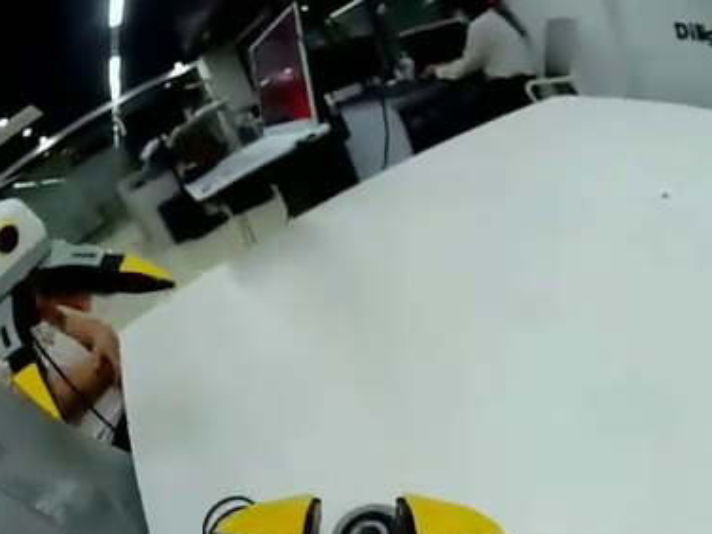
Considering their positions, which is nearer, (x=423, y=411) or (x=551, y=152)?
(x=423, y=411)

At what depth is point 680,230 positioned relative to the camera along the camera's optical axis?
0.30m

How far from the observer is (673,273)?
10.17 inches

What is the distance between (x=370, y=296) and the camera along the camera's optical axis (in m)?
0.38

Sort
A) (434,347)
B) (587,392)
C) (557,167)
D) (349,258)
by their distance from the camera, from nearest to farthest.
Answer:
(587,392) → (434,347) → (349,258) → (557,167)

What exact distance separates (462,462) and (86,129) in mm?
5437

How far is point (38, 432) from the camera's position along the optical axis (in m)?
0.23

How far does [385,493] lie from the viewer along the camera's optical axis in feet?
0.65

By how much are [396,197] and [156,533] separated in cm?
51.1

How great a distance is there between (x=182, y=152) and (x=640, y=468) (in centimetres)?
403.0

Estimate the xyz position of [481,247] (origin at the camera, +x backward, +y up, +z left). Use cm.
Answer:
(-38.9, 2.1, -12.6)

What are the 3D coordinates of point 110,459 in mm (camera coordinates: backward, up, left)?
(-272, -163, 216)

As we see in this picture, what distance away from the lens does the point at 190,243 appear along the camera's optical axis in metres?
3.56

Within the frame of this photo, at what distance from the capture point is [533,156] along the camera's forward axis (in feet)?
1.89

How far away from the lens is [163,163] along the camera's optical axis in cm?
352.2

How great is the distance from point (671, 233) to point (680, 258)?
0.04m

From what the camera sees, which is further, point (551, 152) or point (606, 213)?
point (551, 152)

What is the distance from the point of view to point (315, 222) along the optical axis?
1.980ft

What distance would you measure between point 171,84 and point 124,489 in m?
5.11

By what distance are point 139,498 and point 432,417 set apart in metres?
0.26

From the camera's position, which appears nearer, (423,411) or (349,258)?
(423,411)

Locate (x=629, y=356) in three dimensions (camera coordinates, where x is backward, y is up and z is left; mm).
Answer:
(-214, -56, -180)

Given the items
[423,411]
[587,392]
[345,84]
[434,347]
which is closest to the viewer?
[587,392]
